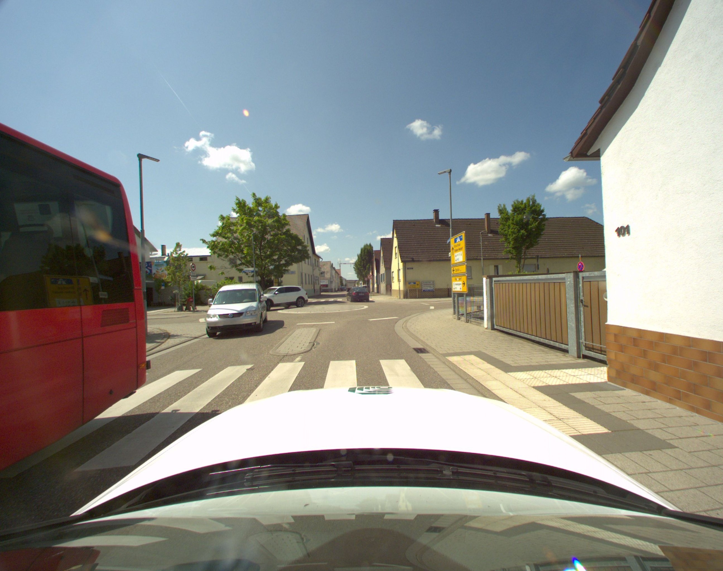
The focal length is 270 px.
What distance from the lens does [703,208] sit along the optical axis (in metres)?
2.81

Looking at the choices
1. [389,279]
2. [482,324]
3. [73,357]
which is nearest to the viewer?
[73,357]

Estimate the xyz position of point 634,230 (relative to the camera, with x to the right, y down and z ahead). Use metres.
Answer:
(3.46, -0.68, 3.48)

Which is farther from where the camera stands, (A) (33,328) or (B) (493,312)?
(B) (493,312)

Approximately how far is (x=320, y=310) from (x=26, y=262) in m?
13.8

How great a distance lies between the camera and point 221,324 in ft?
29.0

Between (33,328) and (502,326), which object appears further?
(502,326)

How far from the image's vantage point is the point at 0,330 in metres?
1.98

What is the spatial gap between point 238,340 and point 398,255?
23343 millimetres

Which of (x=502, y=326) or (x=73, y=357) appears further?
(x=502, y=326)

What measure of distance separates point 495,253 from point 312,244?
105 ft

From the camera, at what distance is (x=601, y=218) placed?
12.9ft

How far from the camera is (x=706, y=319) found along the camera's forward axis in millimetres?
2803

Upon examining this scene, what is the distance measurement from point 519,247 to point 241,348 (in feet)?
84.0

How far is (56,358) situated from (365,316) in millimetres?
10963

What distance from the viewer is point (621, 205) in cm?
364

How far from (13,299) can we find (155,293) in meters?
1.65

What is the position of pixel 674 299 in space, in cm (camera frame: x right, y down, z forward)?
(351, 17, 308)

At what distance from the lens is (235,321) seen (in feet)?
29.5

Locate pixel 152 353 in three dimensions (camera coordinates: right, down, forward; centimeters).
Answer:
(-278, 89, 351)

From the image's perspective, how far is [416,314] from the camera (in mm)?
13035

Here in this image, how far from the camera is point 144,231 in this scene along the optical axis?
11.6ft

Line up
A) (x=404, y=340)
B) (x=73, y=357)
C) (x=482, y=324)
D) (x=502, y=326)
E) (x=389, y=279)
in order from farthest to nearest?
1. (x=389, y=279)
2. (x=482, y=324)
3. (x=502, y=326)
4. (x=404, y=340)
5. (x=73, y=357)
